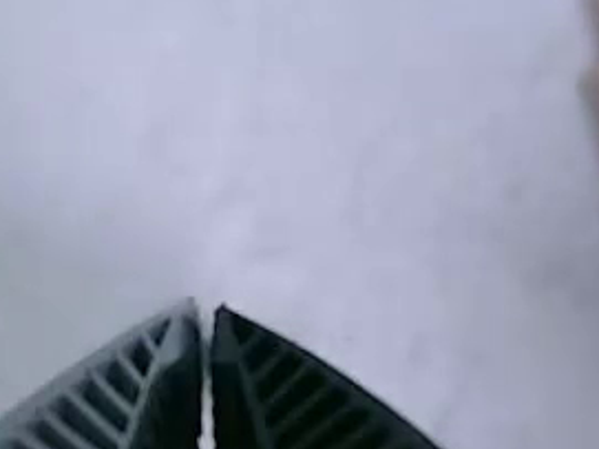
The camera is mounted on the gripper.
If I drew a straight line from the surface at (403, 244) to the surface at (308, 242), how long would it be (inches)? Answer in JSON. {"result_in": 0.8}
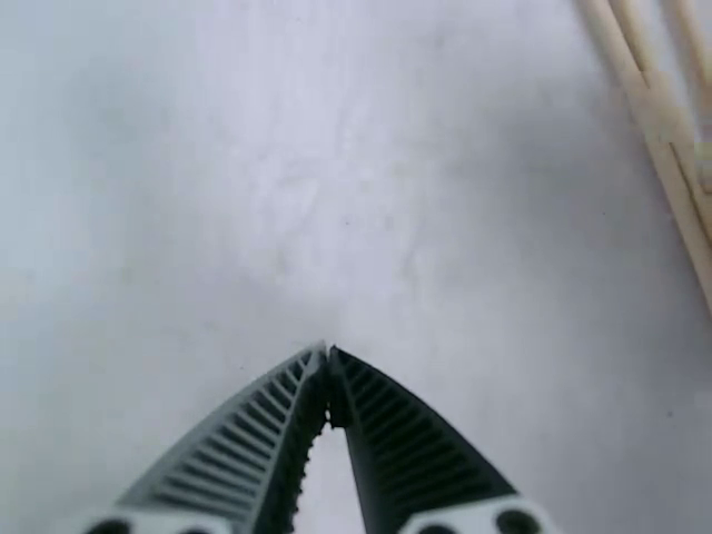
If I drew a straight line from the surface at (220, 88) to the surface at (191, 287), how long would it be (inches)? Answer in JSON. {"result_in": 2.8}
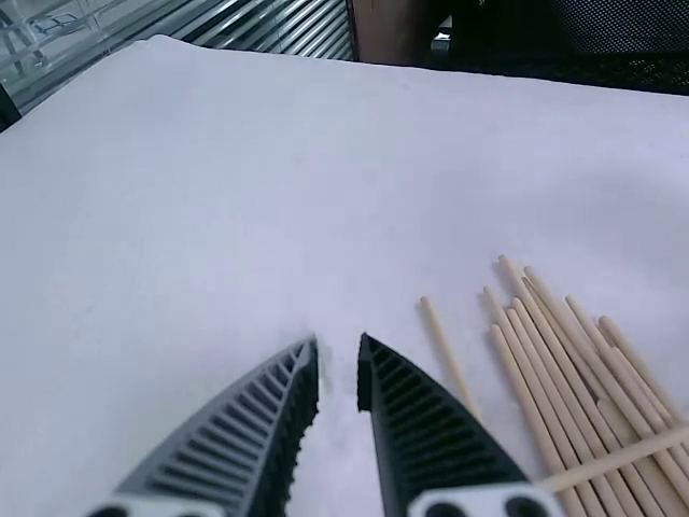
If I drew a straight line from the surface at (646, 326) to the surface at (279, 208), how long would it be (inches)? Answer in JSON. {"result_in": 8.5}
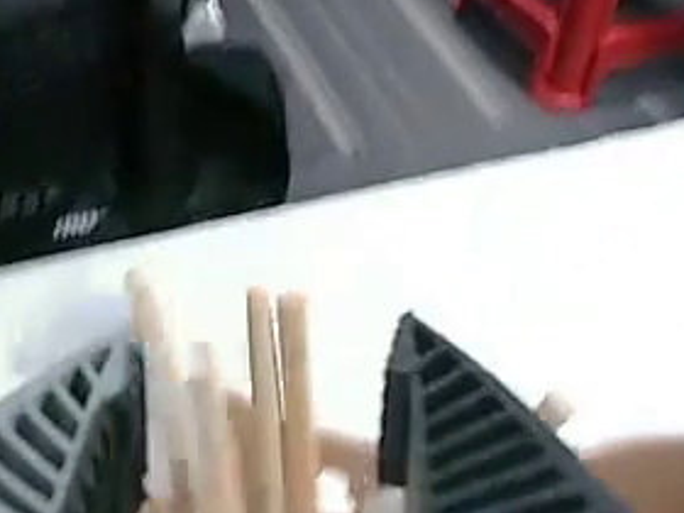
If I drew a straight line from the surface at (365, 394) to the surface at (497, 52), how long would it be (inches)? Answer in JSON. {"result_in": 56.8}
